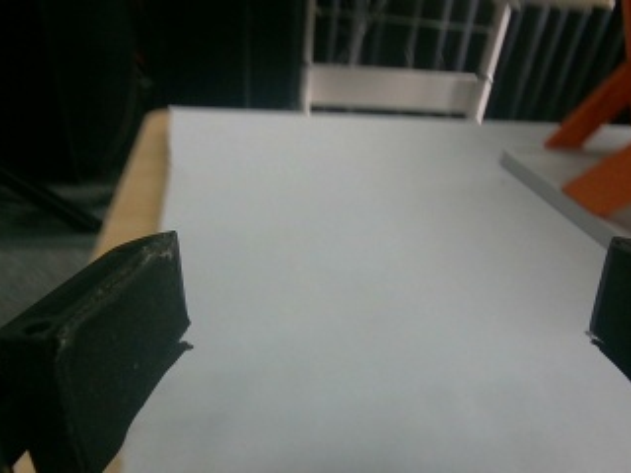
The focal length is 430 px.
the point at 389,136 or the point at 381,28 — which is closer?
the point at 389,136

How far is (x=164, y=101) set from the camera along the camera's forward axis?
1.451 m

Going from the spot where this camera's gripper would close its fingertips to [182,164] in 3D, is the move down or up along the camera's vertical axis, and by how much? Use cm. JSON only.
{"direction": "up", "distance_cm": 5.6}

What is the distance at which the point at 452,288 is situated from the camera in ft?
0.681

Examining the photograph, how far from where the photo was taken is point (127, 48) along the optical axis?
1241 mm

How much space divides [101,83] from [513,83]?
1.444 meters

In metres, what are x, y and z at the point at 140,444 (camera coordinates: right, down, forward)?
(-0.053, 0.064, 0.135)

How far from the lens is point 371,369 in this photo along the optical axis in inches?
6.45

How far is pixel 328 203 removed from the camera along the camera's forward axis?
269 mm

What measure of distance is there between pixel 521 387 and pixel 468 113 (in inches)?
69.58

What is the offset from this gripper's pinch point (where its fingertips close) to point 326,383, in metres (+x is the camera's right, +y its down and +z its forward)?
(-0.015, 0.048, 0.046)

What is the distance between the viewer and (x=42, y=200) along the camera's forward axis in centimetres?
116.0

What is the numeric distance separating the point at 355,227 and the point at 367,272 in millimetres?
42

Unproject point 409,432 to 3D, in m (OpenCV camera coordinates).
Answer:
(0.032, 0.067, 0.142)

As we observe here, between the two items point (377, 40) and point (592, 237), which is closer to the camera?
point (592, 237)

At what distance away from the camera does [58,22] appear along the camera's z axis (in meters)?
1.193

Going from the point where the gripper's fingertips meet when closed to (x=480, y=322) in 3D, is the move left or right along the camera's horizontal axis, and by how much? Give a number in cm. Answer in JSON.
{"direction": "right", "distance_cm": 5.6}

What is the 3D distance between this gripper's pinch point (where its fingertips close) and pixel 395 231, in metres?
0.139

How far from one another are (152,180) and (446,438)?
0.259 metres

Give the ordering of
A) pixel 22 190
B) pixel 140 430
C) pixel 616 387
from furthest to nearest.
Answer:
pixel 22 190, pixel 616 387, pixel 140 430

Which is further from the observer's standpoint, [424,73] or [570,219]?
[424,73]

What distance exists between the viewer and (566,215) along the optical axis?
0.278 m

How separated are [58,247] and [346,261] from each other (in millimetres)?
1218

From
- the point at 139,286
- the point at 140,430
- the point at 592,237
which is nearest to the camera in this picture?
the point at 139,286

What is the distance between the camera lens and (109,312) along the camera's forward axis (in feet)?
0.222

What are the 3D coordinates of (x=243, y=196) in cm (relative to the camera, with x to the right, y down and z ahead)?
(-4.4, -2.5, 26.9)

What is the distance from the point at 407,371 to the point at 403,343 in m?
0.014
